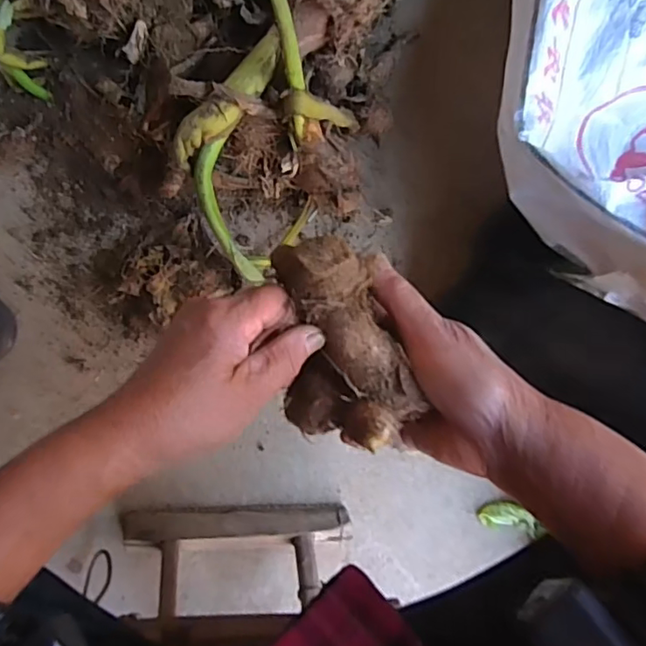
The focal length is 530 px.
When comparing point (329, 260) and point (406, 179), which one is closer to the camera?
point (329, 260)

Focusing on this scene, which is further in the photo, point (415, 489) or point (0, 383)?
point (415, 489)

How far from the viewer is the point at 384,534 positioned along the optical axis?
0.69 m

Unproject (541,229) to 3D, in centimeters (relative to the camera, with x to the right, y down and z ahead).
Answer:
(21.7, -9.9, 58.9)

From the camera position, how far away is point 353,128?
23.72 inches

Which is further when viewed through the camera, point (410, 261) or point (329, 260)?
point (410, 261)

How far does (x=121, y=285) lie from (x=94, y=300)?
0.212 ft

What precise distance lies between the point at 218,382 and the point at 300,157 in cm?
39.0

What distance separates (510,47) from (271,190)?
0.29 meters

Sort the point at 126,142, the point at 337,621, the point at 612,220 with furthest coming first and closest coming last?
the point at 126,142, the point at 612,220, the point at 337,621

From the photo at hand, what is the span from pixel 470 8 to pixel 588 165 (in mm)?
228

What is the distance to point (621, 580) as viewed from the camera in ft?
0.89

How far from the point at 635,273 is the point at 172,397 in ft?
1.57

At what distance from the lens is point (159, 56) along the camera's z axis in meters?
0.52

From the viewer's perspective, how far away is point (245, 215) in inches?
25.09

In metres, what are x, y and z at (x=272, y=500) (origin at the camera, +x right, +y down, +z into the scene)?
(-0.067, 0.212, 0.666)

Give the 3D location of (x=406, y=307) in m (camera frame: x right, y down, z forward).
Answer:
(0.041, -0.010, 0.296)

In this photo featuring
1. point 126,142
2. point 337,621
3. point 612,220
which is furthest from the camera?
point 126,142

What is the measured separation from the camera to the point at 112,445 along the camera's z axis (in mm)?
221

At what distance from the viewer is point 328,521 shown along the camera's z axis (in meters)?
0.65

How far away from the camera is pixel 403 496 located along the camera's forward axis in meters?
0.70

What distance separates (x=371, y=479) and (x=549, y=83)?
47.6cm

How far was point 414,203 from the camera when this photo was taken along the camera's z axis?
2.228 feet
